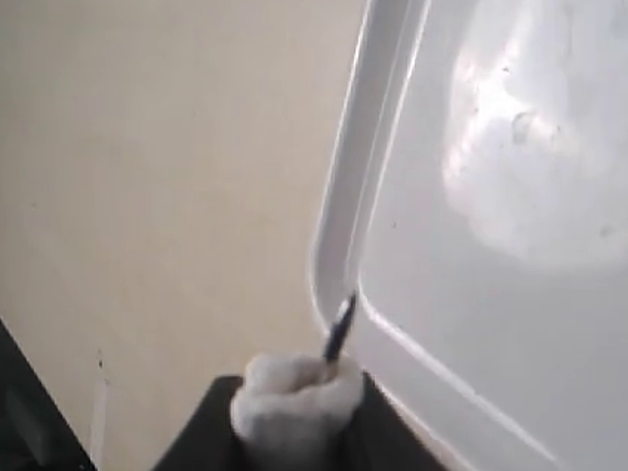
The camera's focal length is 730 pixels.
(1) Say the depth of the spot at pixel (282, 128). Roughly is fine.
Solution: 29 centimeters.
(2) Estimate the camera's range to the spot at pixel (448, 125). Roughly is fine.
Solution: 22 centimeters.
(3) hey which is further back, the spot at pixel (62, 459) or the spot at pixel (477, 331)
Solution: The spot at pixel (62, 459).
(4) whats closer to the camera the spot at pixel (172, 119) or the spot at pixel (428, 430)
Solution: The spot at pixel (428, 430).
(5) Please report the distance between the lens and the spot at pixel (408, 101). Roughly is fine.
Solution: 23 centimeters.
